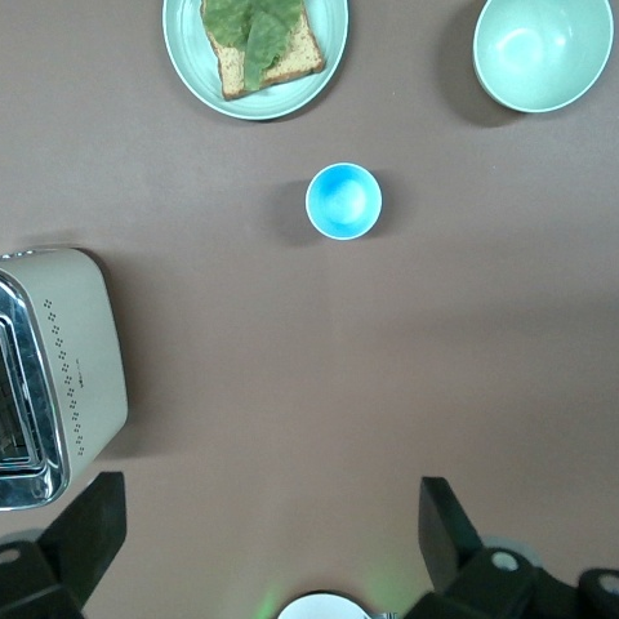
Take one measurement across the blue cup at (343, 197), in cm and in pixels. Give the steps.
Physical size ≈ 8.2 cm
Edges: (343, 163), (343, 239)
Apparent size = 239 - 163 = 76 px
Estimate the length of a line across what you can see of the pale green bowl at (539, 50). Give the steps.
Physical size ≈ 13.1 cm
Edges: (473, 56), (608, 56)
Apparent size = 608 - 473 = 135 px
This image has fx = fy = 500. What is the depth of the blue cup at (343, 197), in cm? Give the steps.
Distance = focal length · physical size / apparent size = 500 · 8.2 / 76 = 53.9 cm
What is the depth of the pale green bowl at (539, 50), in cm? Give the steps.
Distance = focal length · physical size / apparent size = 500 · 13.1 / 135 = 48.5 cm
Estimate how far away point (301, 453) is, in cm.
66.8
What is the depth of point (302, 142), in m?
0.579
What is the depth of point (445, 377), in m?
0.633
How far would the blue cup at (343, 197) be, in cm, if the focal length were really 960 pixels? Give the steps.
Distance = focal length · physical size / apparent size = 960 · 8.2 / 76 = 103.6 cm
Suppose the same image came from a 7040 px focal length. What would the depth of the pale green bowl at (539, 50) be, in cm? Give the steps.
Distance = focal length · physical size / apparent size = 7040 · 13.1 / 135 = 683.1 cm
